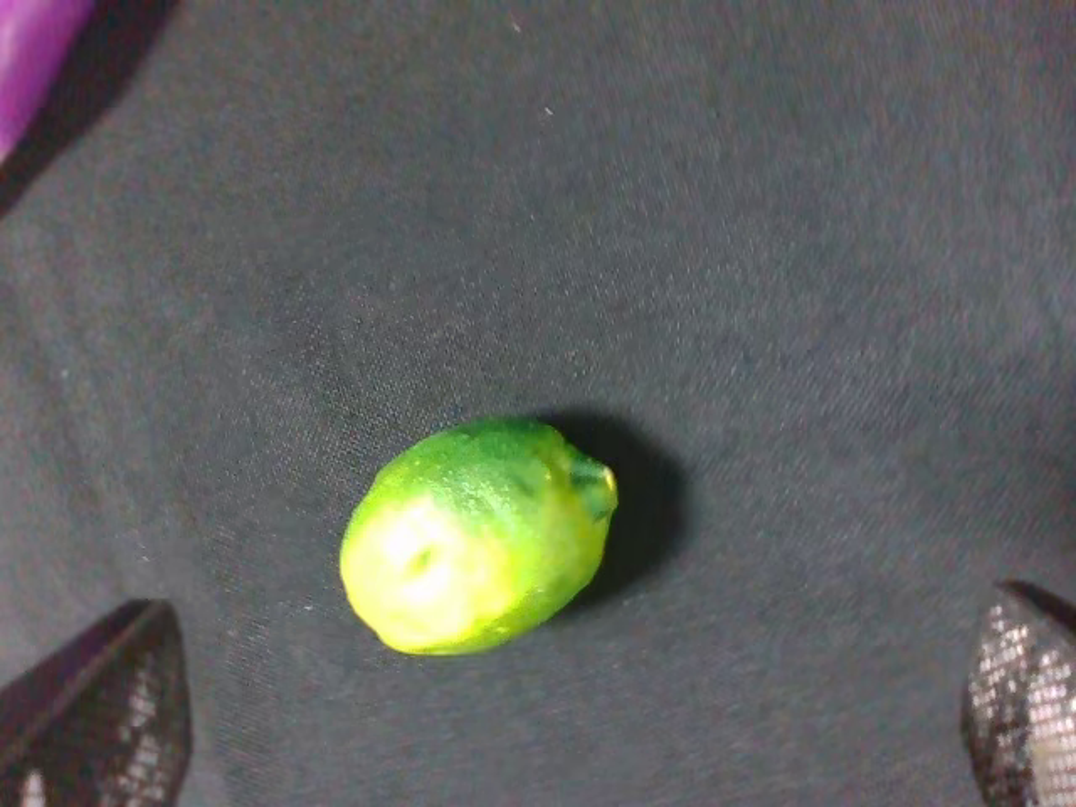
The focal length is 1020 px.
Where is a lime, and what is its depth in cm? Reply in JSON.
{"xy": [476, 533], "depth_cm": 27.1}
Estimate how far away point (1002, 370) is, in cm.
29.5
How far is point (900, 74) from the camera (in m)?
0.294
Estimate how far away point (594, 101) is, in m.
0.312
